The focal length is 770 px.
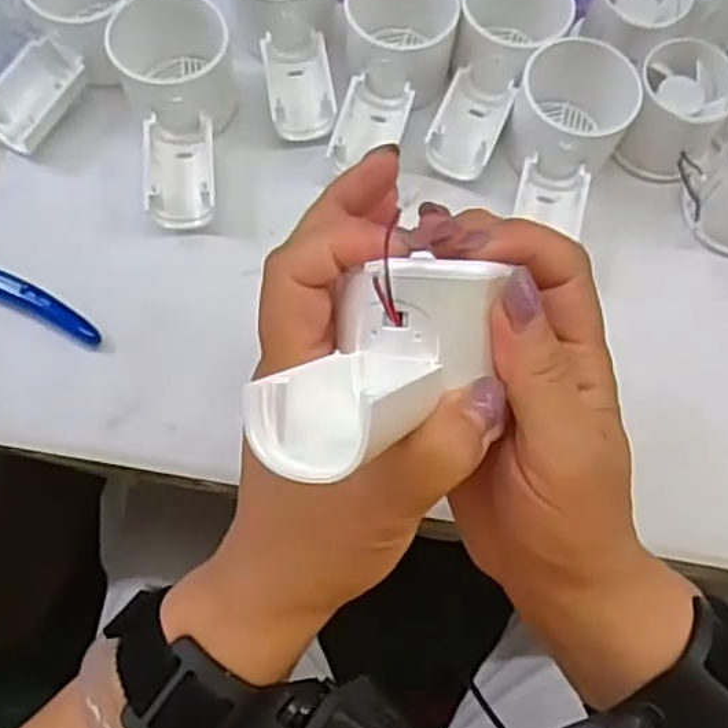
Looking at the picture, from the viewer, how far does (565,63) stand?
1.377 feet

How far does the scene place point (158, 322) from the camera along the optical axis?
0.392m

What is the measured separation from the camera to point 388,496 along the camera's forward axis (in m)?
0.220

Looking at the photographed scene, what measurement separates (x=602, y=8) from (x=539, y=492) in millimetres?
299

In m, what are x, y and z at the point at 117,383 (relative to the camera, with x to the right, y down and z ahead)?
(-0.119, 0.010, 0.375)

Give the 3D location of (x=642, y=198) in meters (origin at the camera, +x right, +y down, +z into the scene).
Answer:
(0.152, -0.090, 0.417)

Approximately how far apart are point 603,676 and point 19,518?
0.666 meters

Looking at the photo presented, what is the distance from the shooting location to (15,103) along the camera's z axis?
0.411 m

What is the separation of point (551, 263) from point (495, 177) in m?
0.196

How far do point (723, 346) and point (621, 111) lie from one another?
0.133m

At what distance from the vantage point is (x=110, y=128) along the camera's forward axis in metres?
0.421

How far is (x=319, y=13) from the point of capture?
41.7 cm

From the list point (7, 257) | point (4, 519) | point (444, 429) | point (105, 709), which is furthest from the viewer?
point (4, 519)

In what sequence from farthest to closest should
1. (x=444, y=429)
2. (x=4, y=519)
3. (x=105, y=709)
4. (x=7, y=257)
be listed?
(x=4, y=519), (x=7, y=257), (x=105, y=709), (x=444, y=429)

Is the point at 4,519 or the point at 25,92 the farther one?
the point at 4,519

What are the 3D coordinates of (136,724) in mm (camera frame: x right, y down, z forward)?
(-72, 114, 249)

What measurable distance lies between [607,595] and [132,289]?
0.267 m

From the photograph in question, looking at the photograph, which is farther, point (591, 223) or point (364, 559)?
point (591, 223)

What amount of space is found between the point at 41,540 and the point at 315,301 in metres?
0.659

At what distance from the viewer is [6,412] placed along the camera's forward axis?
1.194 feet

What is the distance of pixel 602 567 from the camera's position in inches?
9.75

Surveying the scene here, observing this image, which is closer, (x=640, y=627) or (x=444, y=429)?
(x=444, y=429)

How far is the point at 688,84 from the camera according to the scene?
1.320 ft
